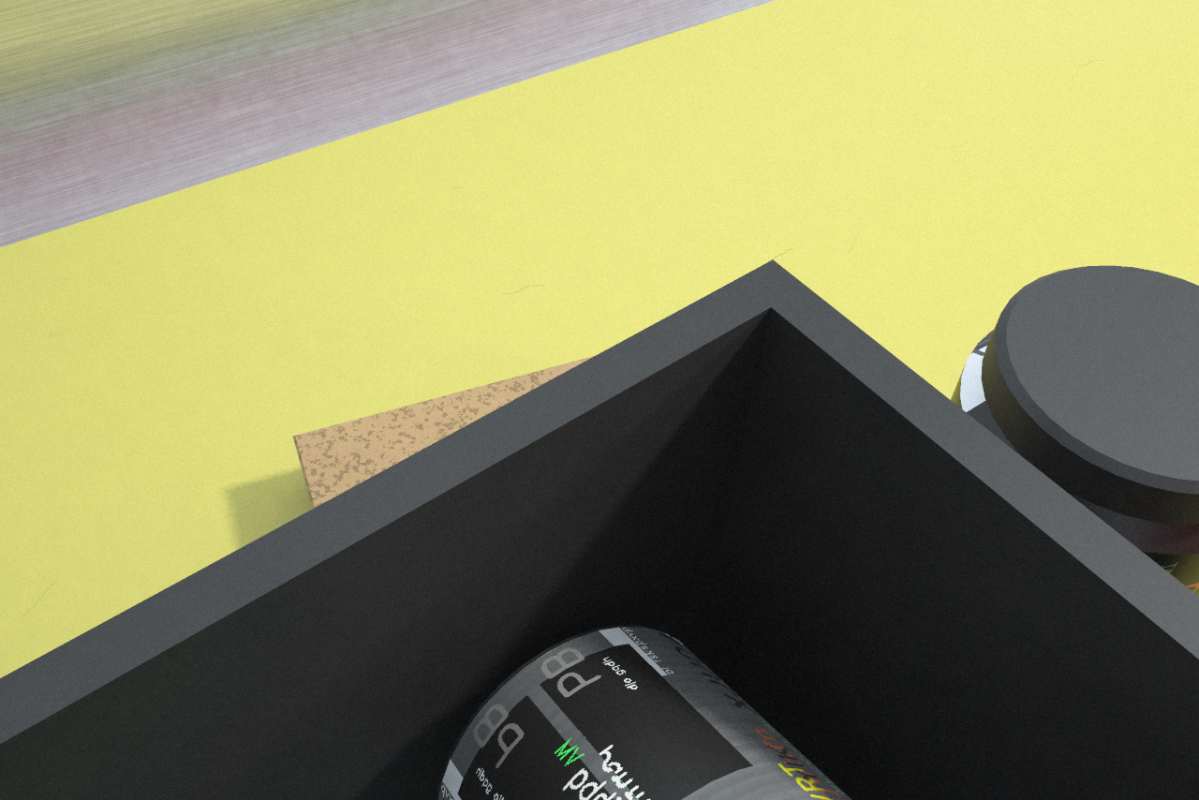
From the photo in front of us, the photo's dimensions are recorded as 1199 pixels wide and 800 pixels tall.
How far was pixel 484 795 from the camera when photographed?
0.203 m

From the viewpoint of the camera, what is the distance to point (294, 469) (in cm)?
38.8

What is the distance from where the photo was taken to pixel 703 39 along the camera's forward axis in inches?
22.83

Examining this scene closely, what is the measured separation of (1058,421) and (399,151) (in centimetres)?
35.1

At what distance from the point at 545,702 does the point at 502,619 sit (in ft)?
0.062

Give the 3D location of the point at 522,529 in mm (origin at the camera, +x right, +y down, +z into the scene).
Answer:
(-14, 23, 198)

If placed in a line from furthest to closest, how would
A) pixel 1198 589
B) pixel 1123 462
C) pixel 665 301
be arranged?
1. pixel 665 301
2. pixel 1198 589
3. pixel 1123 462

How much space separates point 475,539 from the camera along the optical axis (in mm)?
190

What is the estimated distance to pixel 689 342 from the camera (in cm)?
19.8

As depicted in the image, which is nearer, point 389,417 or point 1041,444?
point 1041,444

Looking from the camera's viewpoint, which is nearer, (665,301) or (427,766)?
(427,766)

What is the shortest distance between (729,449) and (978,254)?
287mm

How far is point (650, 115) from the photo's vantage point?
1.751ft

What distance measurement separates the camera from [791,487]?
0.227 m

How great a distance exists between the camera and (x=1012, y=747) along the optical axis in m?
0.207

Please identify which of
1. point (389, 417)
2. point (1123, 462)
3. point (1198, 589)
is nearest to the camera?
point (1123, 462)

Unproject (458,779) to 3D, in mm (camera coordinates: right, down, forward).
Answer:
(-27, 72, 210)

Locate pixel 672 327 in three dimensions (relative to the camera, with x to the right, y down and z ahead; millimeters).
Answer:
(13, -13, 200)

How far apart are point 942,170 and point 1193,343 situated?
0.272 m

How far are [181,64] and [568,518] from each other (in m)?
0.404

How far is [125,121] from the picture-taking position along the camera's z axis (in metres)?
0.520

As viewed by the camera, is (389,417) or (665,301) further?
(665,301)

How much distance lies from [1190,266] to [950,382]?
138 millimetres
